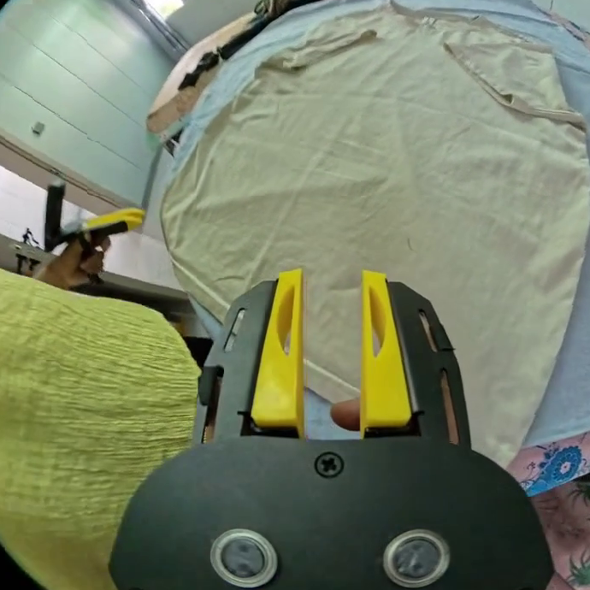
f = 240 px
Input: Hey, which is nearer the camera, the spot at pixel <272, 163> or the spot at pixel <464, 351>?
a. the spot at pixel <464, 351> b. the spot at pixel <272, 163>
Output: a
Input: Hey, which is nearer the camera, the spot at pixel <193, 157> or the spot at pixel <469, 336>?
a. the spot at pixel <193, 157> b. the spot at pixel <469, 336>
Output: b
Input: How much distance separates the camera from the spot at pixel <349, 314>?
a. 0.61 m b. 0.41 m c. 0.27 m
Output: c
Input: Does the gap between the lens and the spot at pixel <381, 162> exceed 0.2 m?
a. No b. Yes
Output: b
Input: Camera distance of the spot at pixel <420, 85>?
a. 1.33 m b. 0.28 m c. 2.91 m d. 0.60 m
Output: b
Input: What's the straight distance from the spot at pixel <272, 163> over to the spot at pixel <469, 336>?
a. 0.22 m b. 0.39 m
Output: b
